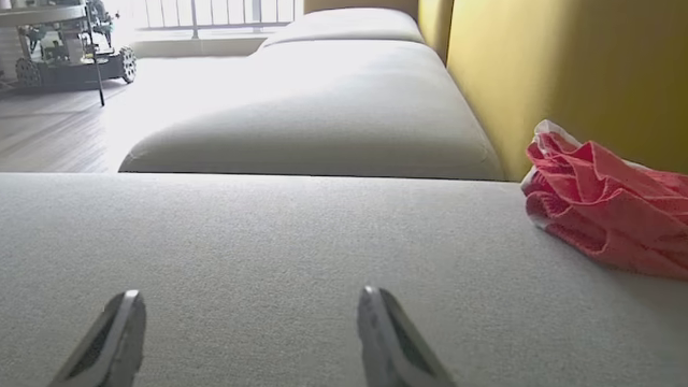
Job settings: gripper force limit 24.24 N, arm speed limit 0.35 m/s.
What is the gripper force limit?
The gripper force limit is 24.24 N.
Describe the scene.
The gripper is over a light grey sofa with a yellow back, and a crumpled red cloth lies on the right. In the background there is a wooden floor, a wheeled machine on the left and a bright window with railings.
Please tell me the depth of pixel [450, 40] as seen from the camera. Measure in centimeters. Use a full sentence.
Along the camera's viewing axis, pixel [450, 40] is 166.4cm out.
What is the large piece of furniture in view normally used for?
It is a sofa, which is normally used for sitting or lounging.
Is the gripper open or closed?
The gripper is open, with its two fingers spread apart.
